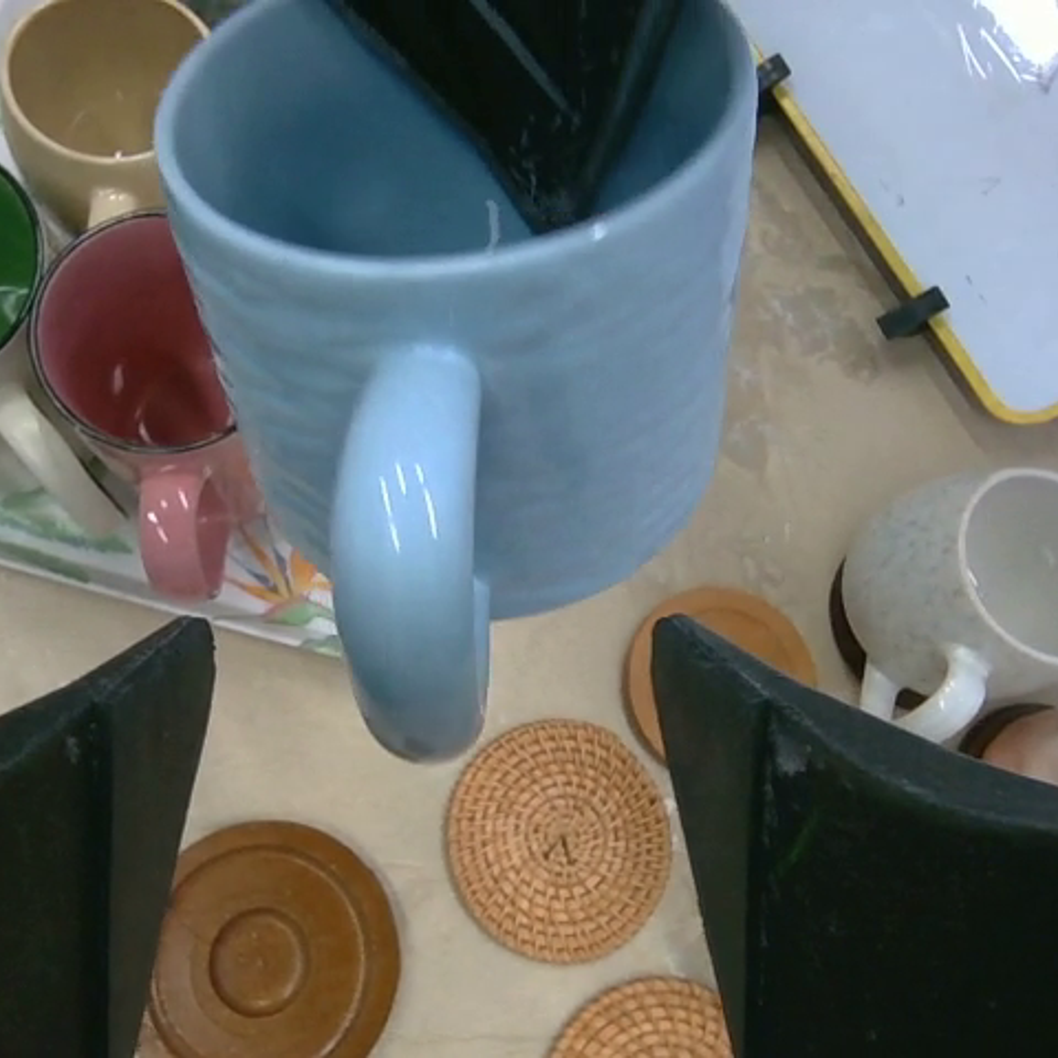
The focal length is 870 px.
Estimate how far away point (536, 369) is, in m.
0.119
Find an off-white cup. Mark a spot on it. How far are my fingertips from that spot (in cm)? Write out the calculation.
Where the fingertips would meet: pixel (431, 632), depth: about 15.0 cm
Off-white cup: pixel (1037, 600), depth: about 36.7 cm
Forward = object depth - fingertip depth = 36.7 - 15.0 = 21.7 cm
Right of the fingertips: about 25.8 cm
Down from the fingertips: about 1.0 cm
Total distance = sqrt(forward^2 + right^2 + down^2) = sqrt(21.7^2 + 25.8^2 + 1.0^2) = 33.7 cm
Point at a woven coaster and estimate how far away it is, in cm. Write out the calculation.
Pixel: (558, 821)
Edge pixels: (558, 721), (558, 962)
Size in the image = 962 - 721 = 241 px
True size: about 9.9 cm
Distance = focal length * true size / size in the image = 870 * 9.9 / 241 = 35.7 cm
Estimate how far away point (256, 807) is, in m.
0.365
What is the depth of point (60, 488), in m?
0.299
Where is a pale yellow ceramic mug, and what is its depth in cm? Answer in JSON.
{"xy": [87, 65], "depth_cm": 36.5}
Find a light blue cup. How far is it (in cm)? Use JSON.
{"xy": [479, 402], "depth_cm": 11.6}
